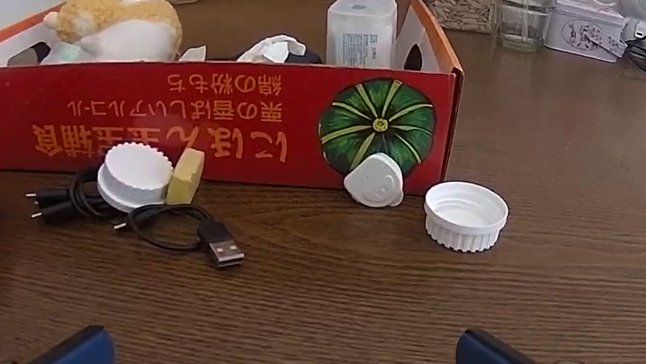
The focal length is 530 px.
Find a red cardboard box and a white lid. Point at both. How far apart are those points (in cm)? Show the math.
Red cardboard box: pixel (267, 124), depth ≈ 26.6 cm
White lid: pixel (133, 175), depth ≈ 25.7 cm
Gap in the image plane ≈ 7.2 cm
Depth gap = 26.6 − 25.7 = 0.9 cm
Straight-line distance = √(gap in the image plane² + depth gap²) = √(7.2² + 0.9²) = 7.3 cm
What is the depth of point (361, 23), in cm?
30.3
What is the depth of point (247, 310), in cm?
20.8
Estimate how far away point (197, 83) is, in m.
0.26
